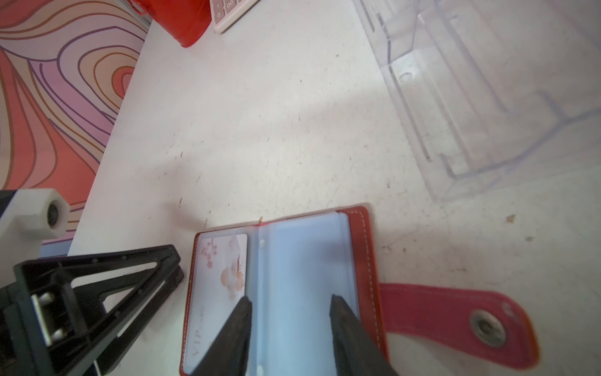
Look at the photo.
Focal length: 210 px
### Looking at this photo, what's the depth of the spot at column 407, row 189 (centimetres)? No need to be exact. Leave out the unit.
12

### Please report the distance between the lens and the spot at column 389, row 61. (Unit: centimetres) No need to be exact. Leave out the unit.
15

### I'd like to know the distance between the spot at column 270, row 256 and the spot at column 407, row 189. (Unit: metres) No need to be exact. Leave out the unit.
0.10

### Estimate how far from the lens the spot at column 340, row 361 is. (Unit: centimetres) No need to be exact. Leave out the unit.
8

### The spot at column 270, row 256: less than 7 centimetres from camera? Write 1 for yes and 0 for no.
0

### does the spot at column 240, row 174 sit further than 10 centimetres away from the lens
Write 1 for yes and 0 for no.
1

